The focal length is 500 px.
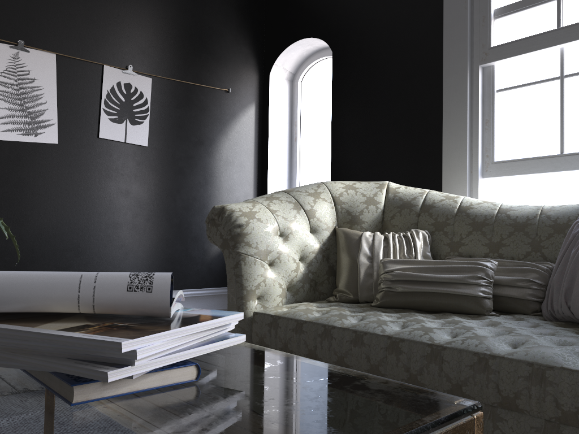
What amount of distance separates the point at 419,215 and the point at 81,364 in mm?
2464

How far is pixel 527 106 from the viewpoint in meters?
3.05

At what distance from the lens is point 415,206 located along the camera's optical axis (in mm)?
2828

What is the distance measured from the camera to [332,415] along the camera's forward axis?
20.8 inches

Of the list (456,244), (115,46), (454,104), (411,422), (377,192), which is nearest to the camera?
(411,422)

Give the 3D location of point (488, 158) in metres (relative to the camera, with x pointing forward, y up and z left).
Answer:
(3.19, 0.44, -1.27)

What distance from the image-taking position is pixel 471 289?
213cm

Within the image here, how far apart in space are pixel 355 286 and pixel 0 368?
1947 mm

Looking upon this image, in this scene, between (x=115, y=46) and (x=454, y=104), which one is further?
(x=115, y=46)

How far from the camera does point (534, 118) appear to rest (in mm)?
3022

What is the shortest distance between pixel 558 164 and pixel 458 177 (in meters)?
0.58

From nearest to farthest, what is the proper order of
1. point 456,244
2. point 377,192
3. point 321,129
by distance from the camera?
point 456,244 → point 377,192 → point 321,129

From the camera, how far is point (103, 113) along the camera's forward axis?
12.6 feet

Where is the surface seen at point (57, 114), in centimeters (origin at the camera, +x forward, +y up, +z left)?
(365, 82, 168)

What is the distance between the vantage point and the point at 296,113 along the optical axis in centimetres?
504

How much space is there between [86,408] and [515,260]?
2267 mm

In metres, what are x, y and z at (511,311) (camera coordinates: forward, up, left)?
(2.19, -0.37, -0.97)

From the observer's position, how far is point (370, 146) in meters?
3.97

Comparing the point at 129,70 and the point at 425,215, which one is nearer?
the point at 425,215

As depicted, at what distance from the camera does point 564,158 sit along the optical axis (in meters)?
2.87

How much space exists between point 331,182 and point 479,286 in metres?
1.15

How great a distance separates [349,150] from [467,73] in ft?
3.82

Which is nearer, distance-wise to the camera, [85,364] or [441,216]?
[85,364]
